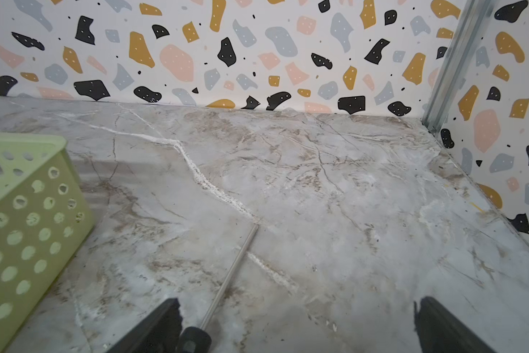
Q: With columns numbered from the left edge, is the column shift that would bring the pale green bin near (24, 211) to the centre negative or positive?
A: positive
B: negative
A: A
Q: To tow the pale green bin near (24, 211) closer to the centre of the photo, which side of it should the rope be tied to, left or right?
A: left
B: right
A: B
